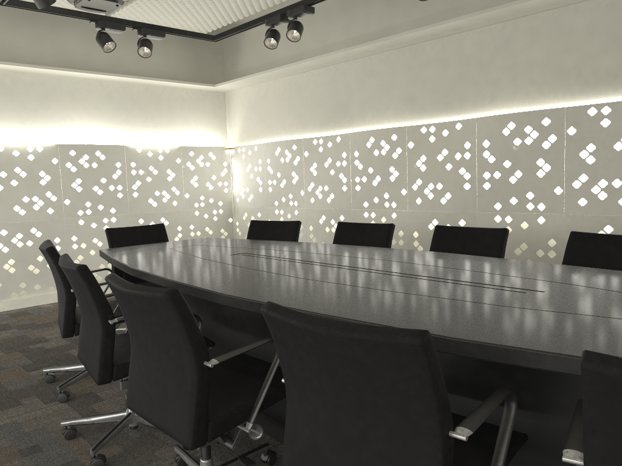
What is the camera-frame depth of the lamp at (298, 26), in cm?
330.3
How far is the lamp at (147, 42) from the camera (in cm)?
363.1
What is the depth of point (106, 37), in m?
3.369
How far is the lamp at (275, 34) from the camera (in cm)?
346.6
